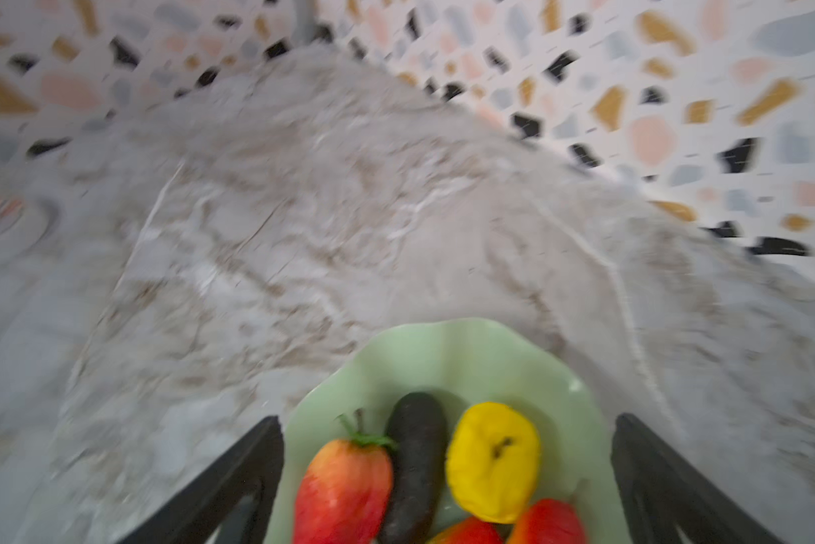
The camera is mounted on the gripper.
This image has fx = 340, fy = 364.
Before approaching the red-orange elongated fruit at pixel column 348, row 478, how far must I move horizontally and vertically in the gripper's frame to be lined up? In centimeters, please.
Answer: Move 5.5 cm left and 10.9 cm down.
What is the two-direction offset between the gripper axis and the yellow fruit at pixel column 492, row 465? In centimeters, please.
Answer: Move the gripper 2.8 cm right and 12.3 cm down.
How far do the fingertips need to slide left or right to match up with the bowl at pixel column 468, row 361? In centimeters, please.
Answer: 1.8 cm right, approximately.
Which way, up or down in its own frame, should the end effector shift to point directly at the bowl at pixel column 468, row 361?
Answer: In the end effector's frame, the vertical direction toward the bowl at pixel column 468, row 361 is down.
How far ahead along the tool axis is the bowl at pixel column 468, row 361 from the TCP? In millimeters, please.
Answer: Approximately 138 mm.
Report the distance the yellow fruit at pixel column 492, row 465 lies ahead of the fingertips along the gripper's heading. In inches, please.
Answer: About 2.5 in, forward only.
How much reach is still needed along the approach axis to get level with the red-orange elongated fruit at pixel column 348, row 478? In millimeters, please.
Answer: It's 51 mm.
